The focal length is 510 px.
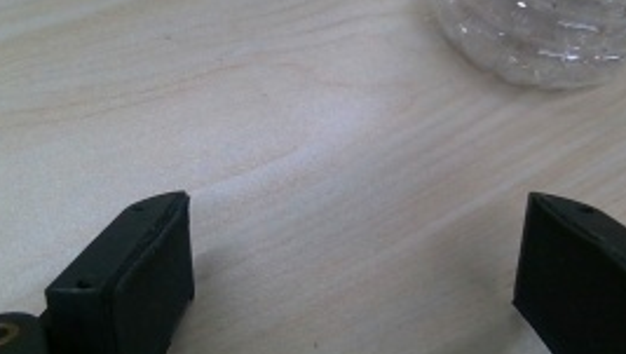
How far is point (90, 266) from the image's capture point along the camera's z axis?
0.07 metres

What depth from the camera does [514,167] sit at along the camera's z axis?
0.12 metres

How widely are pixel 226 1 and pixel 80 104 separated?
4.7 cm

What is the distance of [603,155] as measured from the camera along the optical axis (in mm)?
124

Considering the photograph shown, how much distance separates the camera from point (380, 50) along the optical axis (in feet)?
0.44

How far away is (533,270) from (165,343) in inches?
2.46

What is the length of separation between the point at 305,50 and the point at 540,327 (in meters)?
0.09

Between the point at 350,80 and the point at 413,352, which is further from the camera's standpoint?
the point at 350,80

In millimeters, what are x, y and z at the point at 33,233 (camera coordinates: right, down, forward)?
(-60, 12, 109)

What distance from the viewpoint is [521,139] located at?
12.5 cm

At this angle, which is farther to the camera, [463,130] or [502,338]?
[463,130]

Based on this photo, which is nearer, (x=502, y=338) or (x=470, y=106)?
(x=502, y=338)

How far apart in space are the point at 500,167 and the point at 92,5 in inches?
4.46

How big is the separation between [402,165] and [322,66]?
3.4 centimetres

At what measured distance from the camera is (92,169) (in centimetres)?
11.7

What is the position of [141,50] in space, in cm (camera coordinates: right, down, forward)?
(-4.4, -3.2, 13.2)

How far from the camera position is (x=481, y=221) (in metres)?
0.12

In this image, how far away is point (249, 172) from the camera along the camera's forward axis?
118 mm

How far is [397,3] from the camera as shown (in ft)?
0.47

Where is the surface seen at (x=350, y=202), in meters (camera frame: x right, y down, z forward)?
(0.008, 0.006, 0.116)

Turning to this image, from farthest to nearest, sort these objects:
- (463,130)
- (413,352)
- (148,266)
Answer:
(463,130)
(413,352)
(148,266)

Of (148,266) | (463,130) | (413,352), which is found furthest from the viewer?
(463,130)

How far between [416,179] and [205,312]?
2.20 inches
